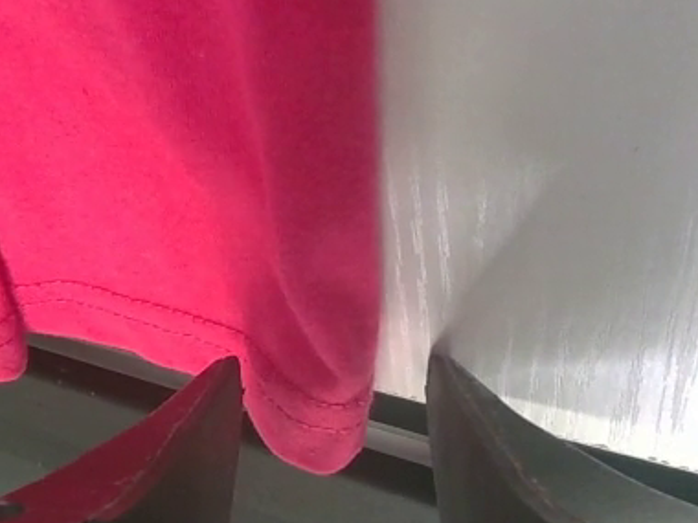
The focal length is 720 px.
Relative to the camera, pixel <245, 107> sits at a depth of 12.2cm.
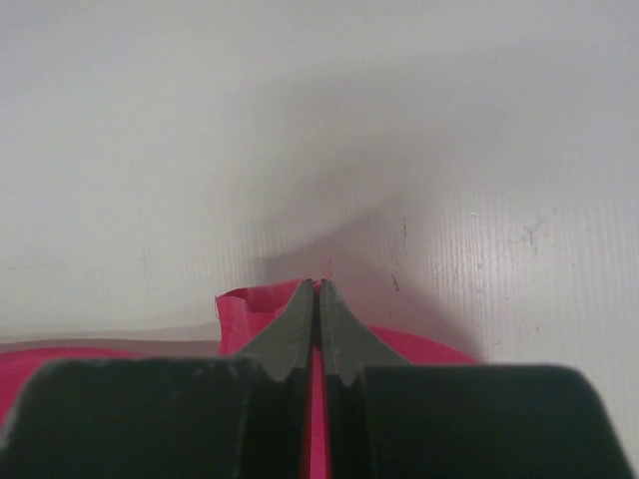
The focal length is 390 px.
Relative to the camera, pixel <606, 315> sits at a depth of 26.8cm.
